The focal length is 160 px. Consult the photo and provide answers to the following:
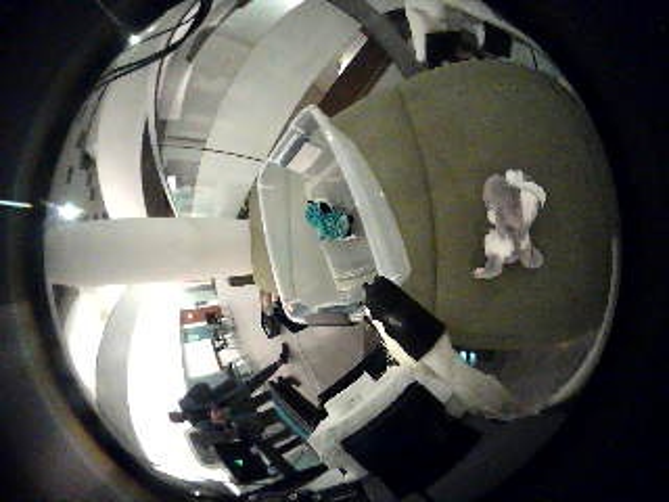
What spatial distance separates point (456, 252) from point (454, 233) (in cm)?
4.0

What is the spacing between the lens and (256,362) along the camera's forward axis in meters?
3.056

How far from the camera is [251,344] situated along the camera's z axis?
298.8 centimetres

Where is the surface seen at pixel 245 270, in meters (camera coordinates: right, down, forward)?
(-0.771, 0.208, 1.286)

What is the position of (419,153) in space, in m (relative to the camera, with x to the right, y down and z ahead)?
(0.207, -0.224, 0.313)

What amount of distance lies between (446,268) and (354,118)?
0.525 meters

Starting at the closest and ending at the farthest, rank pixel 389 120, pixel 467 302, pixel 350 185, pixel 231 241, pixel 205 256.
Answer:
pixel 350 185 → pixel 467 302 → pixel 389 120 → pixel 205 256 → pixel 231 241

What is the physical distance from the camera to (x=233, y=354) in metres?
4.332

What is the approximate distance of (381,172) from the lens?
386mm

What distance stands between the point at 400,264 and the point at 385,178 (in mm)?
230

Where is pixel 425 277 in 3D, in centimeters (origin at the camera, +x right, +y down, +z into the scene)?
(21.0, 6.7, 32.4)

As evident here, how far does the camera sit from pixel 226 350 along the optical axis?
4.320 metres

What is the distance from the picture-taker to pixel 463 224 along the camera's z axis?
0.265 meters

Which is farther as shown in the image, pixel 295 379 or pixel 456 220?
pixel 295 379

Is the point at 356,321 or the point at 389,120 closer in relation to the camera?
the point at 356,321

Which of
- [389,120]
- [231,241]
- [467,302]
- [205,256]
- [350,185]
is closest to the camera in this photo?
[350,185]

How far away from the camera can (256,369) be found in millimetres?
3196

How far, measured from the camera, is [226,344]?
4.303 m

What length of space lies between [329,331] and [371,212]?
49.49 inches

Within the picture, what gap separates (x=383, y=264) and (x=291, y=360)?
7.129 feet

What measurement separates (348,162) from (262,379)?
87.55 inches

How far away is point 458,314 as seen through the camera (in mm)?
268

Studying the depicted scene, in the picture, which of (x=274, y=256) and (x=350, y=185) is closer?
(x=350, y=185)
